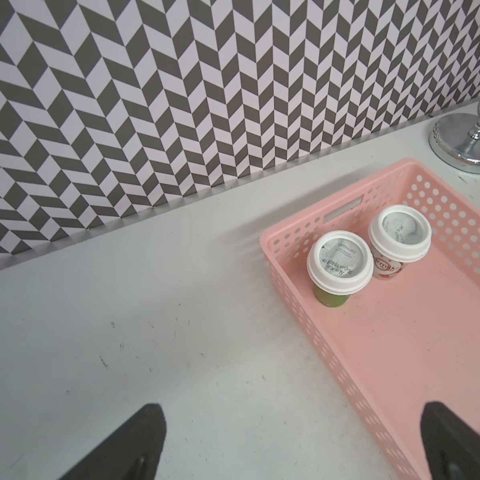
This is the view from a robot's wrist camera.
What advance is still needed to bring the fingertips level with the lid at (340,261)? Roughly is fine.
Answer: about 20cm
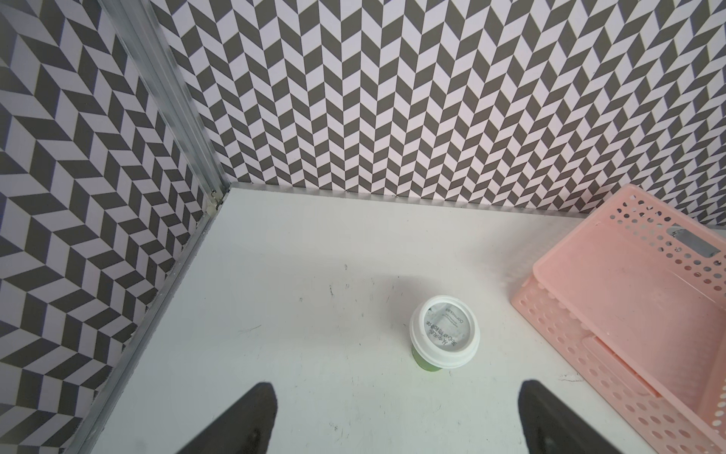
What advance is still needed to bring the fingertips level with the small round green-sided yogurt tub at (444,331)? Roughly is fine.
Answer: about 14cm
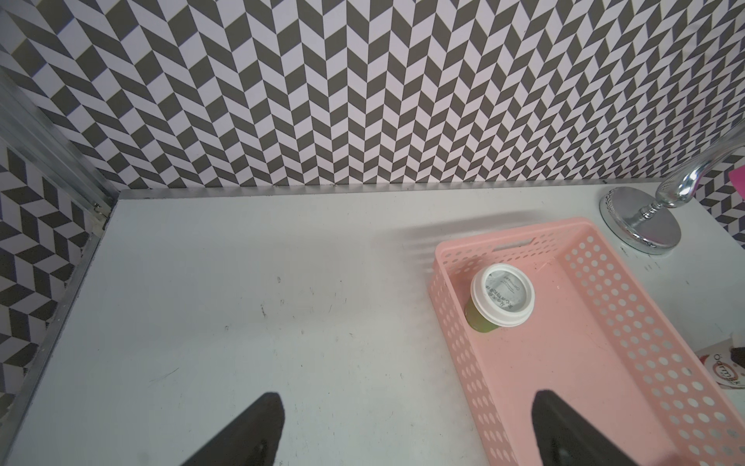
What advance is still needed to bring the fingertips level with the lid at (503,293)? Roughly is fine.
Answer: about 19cm
